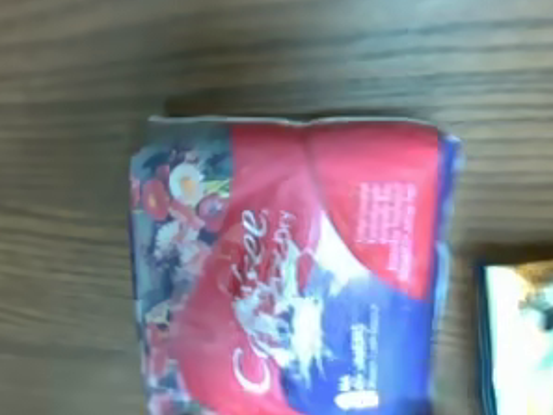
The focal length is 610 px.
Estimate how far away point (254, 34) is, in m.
0.258
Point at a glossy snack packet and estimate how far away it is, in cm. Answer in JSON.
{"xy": [291, 211], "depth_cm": 22.1}
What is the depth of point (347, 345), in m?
0.238
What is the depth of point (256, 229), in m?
0.224
